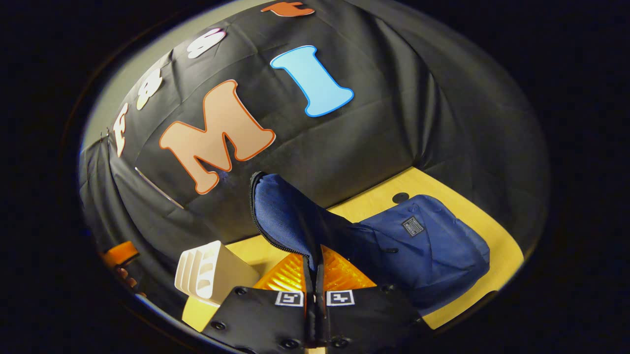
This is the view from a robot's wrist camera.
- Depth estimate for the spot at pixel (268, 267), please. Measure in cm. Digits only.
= 46
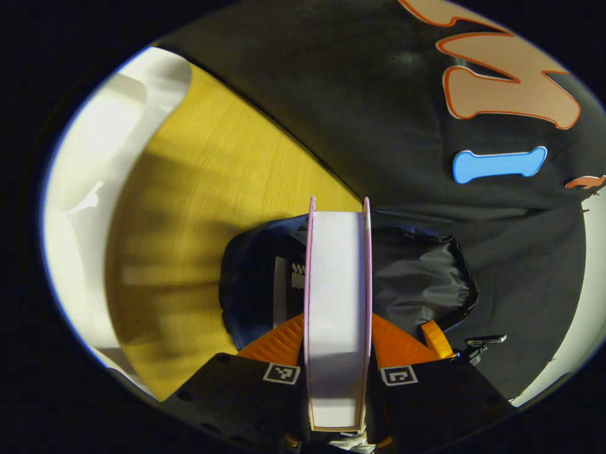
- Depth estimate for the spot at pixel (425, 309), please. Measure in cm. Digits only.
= 23
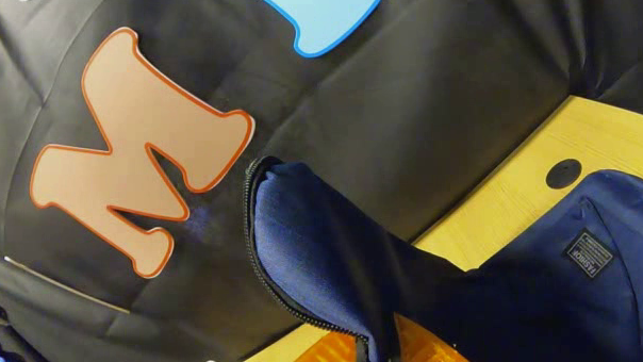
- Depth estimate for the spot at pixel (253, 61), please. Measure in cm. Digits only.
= 46
